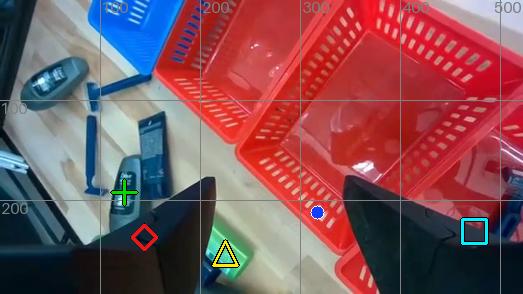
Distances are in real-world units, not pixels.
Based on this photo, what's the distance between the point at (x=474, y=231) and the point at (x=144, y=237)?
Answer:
0.077 m
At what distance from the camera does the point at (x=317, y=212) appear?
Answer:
0.205 m
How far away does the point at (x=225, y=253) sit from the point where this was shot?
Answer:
0.268 m
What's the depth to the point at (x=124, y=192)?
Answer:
0.318 m
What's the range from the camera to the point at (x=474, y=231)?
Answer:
0.062 m
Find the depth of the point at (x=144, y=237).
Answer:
0.060 m
